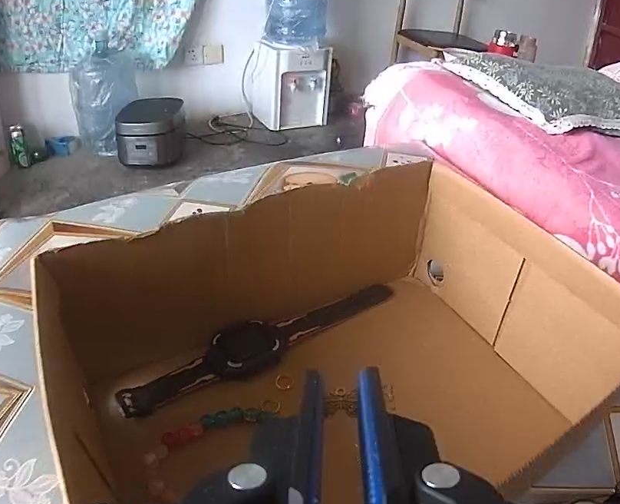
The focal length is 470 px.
depth reading for the patterned tabletop located at [2, 393]:
28 centimeters
pixel [13, 499]/pixel [164, 74] closer to camera:
Pixel [13, 499]
pixel [192, 377] distance from lens:
31 centimeters
sensor-to-pixel [245, 353] distance:
32 centimeters
the patterned tabletop located at [2, 393] / pixel [182, 237] distance:
19 centimeters
camera-nearest of pixel [290, 144] and pixel [410, 287]:
Pixel [410, 287]
pixel [182, 237] range from camera:
29 centimeters
